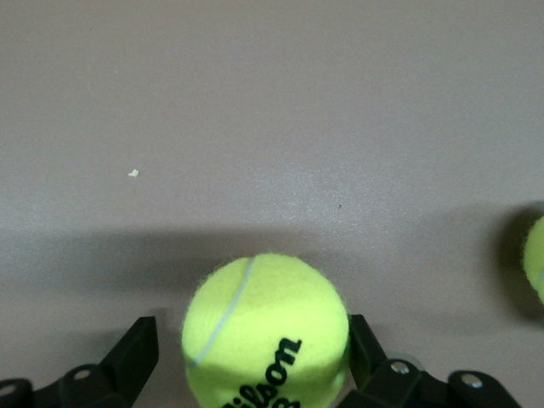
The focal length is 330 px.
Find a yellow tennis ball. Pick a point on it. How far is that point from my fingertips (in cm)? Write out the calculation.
Where the fingertips would meet: at (252, 325), depth ≈ 16.4 cm
Yellow tennis ball: at (265, 331), depth ≈ 10.7 cm
Ahead = object depth − fingertip depth = 10.7 − 16.4 = -5.7 cm
Right of the fingertips ≈ 0.8 cm
Down from the fingertips ≈ -1.9 cm
Total distance = √(ahead² + right² + down²) = √((-5.7)² + 0.8² + (-1.9)²) = 6.1 cm
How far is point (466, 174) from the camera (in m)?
0.176
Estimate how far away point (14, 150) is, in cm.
17.2
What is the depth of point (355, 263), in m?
0.171
